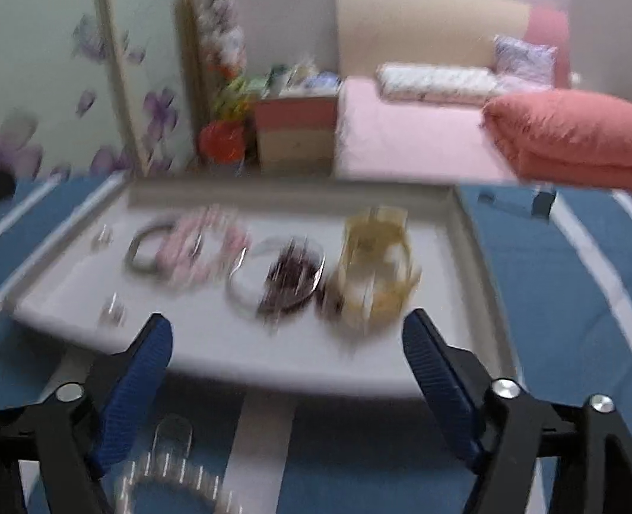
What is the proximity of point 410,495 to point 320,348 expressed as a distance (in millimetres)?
105

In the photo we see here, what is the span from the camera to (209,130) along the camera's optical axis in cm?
191.4

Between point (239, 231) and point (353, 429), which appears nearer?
point (353, 429)

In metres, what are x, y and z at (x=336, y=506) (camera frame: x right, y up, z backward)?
(0.012, -0.118, -0.144)

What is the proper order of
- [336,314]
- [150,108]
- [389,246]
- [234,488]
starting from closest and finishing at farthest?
[234,488]
[336,314]
[389,246]
[150,108]

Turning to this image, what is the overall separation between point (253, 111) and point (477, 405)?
6.924ft

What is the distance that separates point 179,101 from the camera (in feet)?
6.013

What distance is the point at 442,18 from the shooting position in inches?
64.87

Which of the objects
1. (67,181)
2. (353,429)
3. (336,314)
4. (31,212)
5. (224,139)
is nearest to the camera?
(353,429)

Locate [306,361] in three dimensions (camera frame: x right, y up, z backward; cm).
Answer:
(-0.5, -6.2, -21.2)

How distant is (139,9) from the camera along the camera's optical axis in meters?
1.273

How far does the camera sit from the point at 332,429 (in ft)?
0.581

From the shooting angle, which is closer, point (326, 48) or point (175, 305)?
point (175, 305)

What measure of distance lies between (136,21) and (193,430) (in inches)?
69.43

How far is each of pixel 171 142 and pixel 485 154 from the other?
60.40 inches

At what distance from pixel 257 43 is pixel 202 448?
2.215 metres

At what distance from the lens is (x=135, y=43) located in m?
1.311

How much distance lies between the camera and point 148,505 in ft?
0.451

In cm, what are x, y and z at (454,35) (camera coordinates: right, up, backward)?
(81.5, 122.4, -169.5)

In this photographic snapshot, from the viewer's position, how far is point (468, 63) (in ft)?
5.819

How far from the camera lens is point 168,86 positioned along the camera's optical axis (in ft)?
5.488

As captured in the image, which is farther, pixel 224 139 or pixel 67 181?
pixel 224 139

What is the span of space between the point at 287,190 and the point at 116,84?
4.574ft
